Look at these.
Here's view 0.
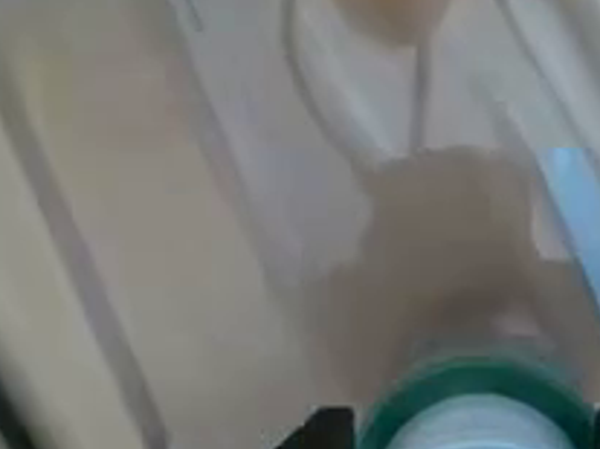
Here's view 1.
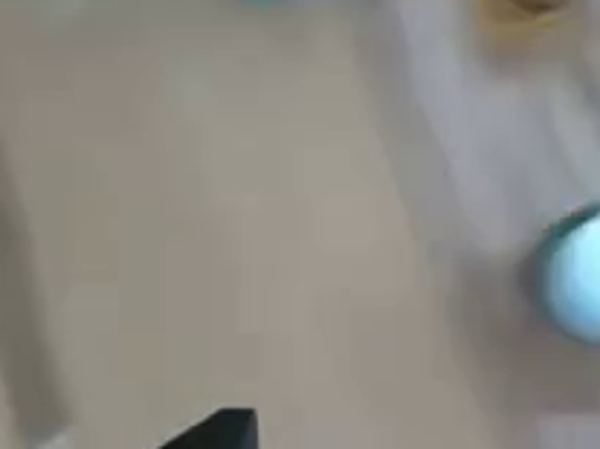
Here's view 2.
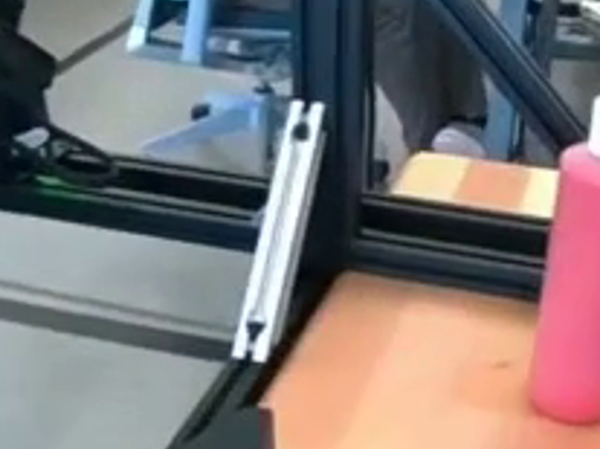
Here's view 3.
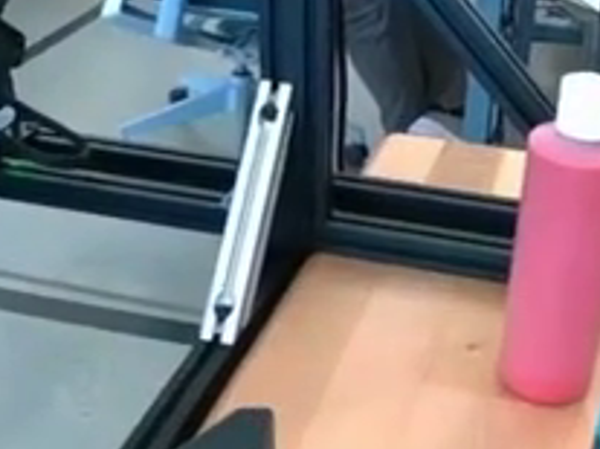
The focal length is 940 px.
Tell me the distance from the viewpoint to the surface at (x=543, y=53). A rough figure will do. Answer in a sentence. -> The surface at (x=543, y=53) sits 3042 millimetres from the camera.
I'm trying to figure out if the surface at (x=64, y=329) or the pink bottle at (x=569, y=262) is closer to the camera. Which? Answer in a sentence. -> Comparing the surface at (x=64, y=329) with the pink bottle at (x=569, y=262), the nearer to the camera is the pink bottle at (x=569, y=262).
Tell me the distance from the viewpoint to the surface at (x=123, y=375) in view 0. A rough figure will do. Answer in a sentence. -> The z-distance from the camera to the surface at (x=123, y=375) in view 0 is 202 millimetres.
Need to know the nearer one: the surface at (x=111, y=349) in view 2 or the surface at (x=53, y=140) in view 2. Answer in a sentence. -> Between the surface at (x=111, y=349) in view 2 and the surface at (x=53, y=140) in view 2, the lens is nearest to the surface at (x=53, y=140) in view 2.
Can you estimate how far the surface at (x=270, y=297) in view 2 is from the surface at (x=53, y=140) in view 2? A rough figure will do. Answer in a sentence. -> The segment joining the surface at (x=53, y=140) in view 2 and the surface at (x=270, y=297) in view 2 has a length of 256 millimetres.
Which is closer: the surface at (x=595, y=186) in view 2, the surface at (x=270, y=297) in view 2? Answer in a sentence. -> Depth-wise, of the surface at (x=595, y=186) in view 2 and the surface at (x=270, y=297) in view 2, the nearer is the surface at (x=595, y=186) in view 2.
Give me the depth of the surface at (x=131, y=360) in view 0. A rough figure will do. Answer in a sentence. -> The surface at (x=131, y=360) in view 0 has a depth from the camera of 201 millimetres.
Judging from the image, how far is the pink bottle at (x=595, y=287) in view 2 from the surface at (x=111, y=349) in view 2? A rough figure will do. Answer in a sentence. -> Taking depth into account, the pink bottle at (x=595, y=287) in view 2 and the surface at (x=111, y=349) in view 2 are 1577 millimetres apart.
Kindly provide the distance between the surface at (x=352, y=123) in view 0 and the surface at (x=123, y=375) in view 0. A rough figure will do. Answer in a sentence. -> The distance separating the surface at (x=352, y=123) in view 0 and the surface at (x=123, y=375) in view 0 is roughly 71 millimetres.
